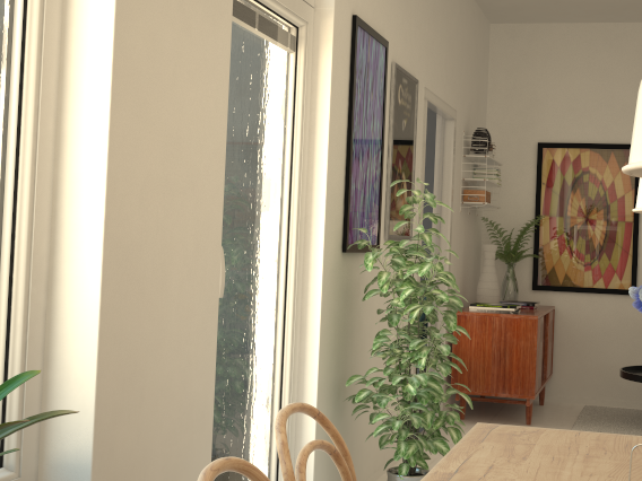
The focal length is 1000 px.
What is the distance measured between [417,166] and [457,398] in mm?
1775

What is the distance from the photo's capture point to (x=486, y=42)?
7562 millimetres

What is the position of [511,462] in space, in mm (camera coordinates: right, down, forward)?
(349, 407, 1824)

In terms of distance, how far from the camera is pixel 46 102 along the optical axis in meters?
2.40

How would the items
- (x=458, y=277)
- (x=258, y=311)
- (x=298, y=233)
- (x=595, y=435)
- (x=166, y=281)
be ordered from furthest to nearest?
(x=458, y=277), (x=298, y=233), (x=258, y=311), (x=166, y=281), (x=595, y=435)

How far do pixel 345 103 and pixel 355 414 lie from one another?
54.8 inches

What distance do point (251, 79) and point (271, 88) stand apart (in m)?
0.20

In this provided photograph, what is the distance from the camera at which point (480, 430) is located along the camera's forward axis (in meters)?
2.13

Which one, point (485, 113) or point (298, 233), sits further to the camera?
point (485, 113)

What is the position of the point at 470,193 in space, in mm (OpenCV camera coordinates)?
(1022, -320, 6783)

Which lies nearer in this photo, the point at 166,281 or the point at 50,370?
the point at 50,370

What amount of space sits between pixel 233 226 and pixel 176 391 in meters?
0.77

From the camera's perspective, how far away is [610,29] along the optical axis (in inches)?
292

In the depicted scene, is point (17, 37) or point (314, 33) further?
point (314, 33)

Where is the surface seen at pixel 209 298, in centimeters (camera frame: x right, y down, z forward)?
(-32, 17, 297)

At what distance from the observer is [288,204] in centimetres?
391

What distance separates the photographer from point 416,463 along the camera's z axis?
13.2ft

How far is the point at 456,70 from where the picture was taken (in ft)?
21.1

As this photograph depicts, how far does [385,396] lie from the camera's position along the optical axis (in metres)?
4.06

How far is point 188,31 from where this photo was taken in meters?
2.76

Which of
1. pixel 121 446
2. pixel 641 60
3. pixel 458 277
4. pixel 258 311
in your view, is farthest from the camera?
pixel 641 60

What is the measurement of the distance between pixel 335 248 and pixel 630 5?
3851 mm

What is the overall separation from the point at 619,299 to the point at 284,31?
448cm
